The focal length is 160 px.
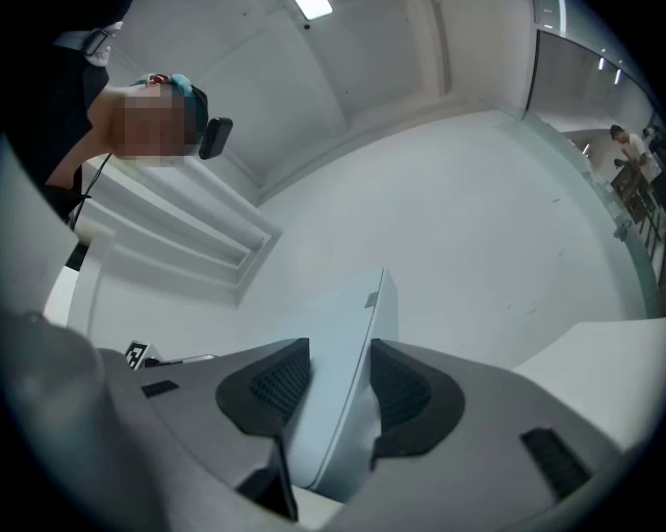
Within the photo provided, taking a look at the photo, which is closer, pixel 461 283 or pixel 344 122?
pixel 461 283

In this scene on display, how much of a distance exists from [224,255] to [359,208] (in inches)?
39.37

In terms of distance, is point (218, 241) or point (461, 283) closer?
point (461, 283)

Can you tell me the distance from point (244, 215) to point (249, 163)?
1.037 m

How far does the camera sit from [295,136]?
4.210ft

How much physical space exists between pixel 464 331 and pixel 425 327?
0.168 m

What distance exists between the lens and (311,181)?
1.090m

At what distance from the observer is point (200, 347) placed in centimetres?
66.4

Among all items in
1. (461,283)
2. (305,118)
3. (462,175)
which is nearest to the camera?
(461,283)

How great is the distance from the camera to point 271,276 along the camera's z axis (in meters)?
0.959

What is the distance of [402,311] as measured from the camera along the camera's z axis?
0.633 m

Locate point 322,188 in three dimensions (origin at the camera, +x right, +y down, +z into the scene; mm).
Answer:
(-91, -519, 1020)

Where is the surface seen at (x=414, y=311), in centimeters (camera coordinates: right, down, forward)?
(33.6, 20.1, 61.2)

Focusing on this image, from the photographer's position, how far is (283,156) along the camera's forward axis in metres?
1.433

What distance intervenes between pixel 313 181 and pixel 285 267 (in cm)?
66.5

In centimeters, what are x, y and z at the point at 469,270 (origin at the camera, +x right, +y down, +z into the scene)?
(57.7, 2.9, 55.6)

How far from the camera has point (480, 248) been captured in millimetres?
555

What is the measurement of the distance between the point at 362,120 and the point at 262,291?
73.05 inches

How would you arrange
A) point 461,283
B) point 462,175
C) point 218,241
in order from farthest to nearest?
point 218,241
point 462,175
point 461,283

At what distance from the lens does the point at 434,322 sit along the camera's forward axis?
0.566m

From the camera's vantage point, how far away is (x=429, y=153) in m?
0.780

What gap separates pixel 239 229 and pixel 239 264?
12.75 inches

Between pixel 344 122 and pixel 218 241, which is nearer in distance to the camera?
pixel 218 241
